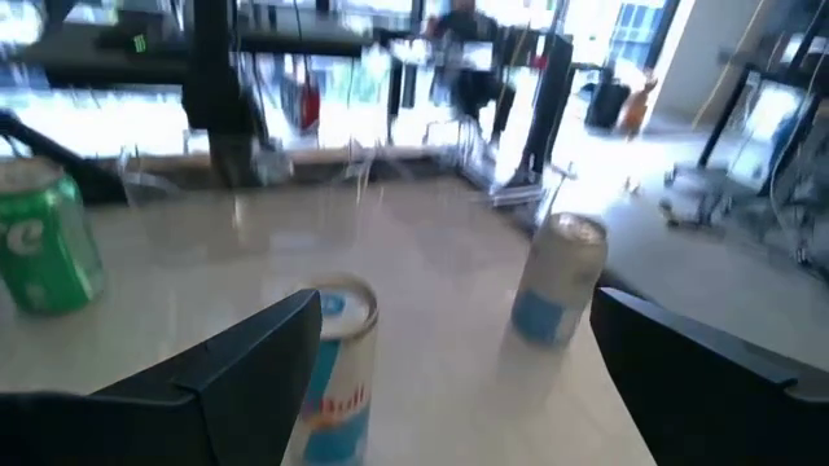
fingertip distance (the soda can at (567,251))	11.0 inches
the green can at (49,259) distance along gripper axis	8.6 inches
the green can at (49,259) lateral position vs fingertips	12.5 inches to the left
